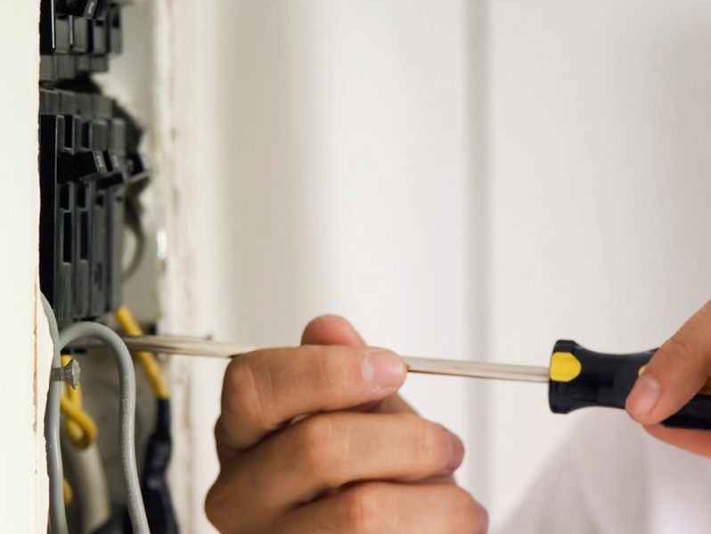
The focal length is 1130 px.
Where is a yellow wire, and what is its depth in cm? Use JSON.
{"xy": [144, 355], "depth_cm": 42.0}
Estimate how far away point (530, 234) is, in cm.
55.0
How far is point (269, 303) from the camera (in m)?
0.52
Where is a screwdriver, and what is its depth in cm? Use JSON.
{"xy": [565, 373], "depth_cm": 34.4}
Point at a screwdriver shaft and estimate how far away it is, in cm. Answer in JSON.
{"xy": [410, 360], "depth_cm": 34.3}
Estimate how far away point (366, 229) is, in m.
0.55
